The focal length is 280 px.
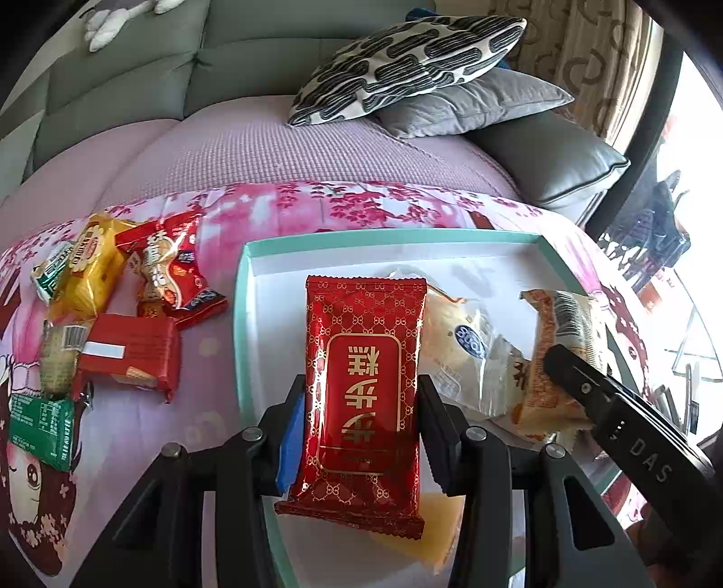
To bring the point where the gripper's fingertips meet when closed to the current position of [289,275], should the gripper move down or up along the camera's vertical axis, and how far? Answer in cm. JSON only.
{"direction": "up", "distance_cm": 6.0}

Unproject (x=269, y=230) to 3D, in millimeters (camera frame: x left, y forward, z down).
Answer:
(77, 220, -68)

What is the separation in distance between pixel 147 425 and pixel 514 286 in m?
0.303

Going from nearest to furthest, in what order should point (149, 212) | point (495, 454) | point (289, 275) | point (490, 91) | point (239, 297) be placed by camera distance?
point (495, 454) < point (239, 297) < point (289, 275) < point (149, 212) < point (490, 91)

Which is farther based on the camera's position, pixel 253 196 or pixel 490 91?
pixel 490 91

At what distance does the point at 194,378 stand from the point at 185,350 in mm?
22

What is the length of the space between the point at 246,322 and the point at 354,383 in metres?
0.079

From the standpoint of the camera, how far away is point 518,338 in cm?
19.4

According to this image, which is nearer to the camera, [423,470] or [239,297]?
[423,470]

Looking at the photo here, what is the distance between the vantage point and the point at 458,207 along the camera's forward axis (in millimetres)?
292

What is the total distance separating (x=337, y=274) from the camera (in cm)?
20.0

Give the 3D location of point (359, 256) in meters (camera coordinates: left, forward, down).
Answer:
(0.001, 0.205, -0.041)

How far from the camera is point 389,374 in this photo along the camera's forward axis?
0.107 meters

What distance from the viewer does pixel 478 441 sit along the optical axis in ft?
0.232

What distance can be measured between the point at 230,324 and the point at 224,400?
0.051 metres

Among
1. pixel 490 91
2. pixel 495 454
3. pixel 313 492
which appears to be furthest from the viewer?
pixel 490 91

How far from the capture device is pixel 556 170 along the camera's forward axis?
0.359 m

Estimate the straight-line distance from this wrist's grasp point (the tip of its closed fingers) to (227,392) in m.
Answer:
0.077

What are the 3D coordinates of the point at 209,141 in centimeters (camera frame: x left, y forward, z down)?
(23.2, 32.4, -26.1)

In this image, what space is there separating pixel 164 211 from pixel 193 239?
0.119 meters

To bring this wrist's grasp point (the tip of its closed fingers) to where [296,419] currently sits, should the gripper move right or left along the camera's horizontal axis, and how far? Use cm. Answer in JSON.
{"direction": "left", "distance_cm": 2.2}

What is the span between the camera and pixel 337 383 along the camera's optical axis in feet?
0.347

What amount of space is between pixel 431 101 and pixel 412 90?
46 mm

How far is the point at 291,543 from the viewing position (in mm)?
98

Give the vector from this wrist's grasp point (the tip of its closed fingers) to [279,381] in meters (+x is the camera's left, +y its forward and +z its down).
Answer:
(0.045, 0.018, 0.005)

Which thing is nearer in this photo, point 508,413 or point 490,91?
point 508,413

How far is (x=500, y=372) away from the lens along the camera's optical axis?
146 millimetres
